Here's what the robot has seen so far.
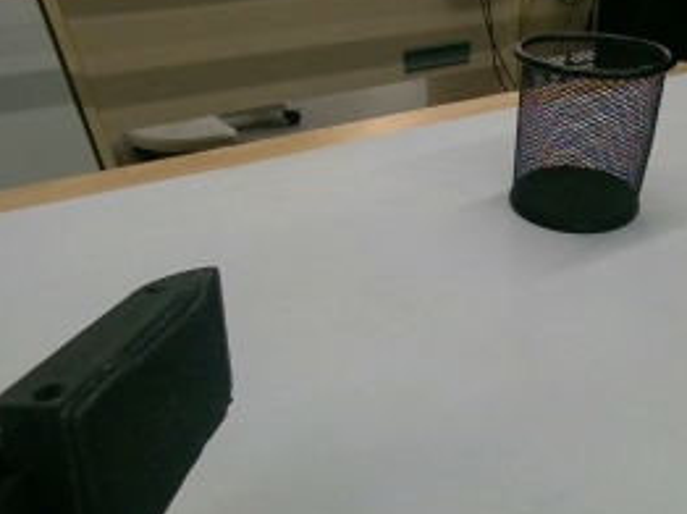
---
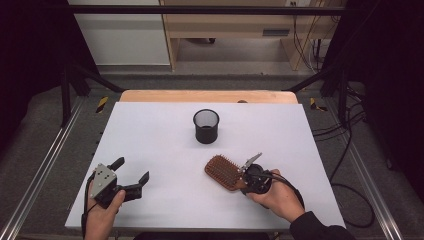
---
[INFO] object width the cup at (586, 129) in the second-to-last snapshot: 0.08 meters.
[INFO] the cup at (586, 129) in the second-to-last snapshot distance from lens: 0.31 meters.
